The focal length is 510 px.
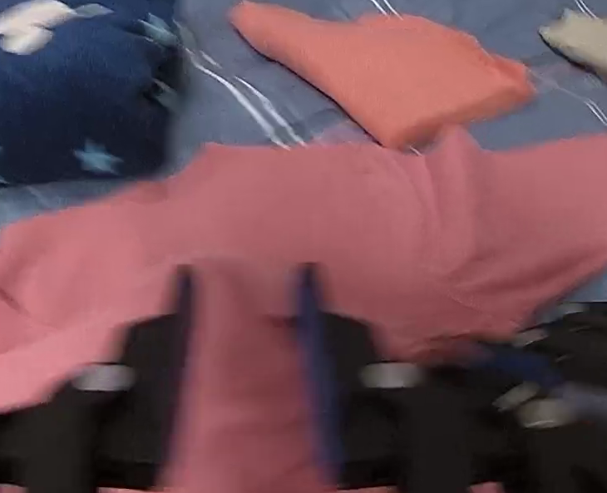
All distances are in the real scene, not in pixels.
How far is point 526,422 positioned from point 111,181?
0.981 ft

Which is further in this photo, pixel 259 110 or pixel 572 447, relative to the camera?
pixel 259 110

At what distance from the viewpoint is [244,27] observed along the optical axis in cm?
49.2

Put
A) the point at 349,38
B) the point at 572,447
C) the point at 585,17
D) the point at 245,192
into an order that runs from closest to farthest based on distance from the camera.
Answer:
the point at 572,447
the point at 245,192
the point at 349,38
the point at 585,17

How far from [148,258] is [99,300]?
3.8 cm

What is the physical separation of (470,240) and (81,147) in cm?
25.4

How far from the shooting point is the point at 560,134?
41.5 cm

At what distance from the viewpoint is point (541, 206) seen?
0.362 m

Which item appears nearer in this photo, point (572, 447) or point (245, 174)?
point (572, 447)

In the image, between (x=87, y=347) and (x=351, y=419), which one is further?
(x=87, y=347)

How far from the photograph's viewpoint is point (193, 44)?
467 mm

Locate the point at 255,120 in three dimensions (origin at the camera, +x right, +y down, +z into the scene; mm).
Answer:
(-36, -96, 379)

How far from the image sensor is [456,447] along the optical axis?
7.0 cm

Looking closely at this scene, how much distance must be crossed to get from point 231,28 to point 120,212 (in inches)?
11.56

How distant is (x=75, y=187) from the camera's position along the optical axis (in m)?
0.310

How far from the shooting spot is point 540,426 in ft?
0.234

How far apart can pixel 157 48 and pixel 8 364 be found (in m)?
0.233

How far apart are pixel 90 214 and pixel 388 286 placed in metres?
0.186

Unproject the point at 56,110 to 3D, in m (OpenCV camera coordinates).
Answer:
(-0.146, -0.077, 0.269)

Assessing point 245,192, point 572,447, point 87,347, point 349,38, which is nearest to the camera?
point 572,447

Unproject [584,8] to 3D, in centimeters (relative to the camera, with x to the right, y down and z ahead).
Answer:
(45.1, -34.1, 64.3)

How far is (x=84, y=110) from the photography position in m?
0.273

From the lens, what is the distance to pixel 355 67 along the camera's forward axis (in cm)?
41.0
